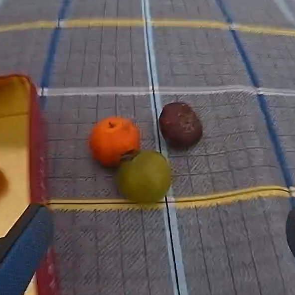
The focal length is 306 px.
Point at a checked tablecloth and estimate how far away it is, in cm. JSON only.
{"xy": [217, 281], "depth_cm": 18.2}
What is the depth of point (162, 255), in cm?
19.1
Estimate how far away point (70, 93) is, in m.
0.269
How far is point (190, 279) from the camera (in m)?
0.182
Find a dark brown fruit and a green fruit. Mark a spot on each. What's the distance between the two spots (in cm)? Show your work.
Dark brown fruit: pixel (180, 124), depth ≈ 23.2 cm
Green fruit: pixel (144, 176), depth ≈ 19.6 cm
Difference across the image ≈ 4.2 cm
Depth difference = 23.2 - 19.6 = 3.6 cm
Straight-line distance = √(difference across the image² + depth difference²) = √(4.2² + 3.6²) = 5.5 cm
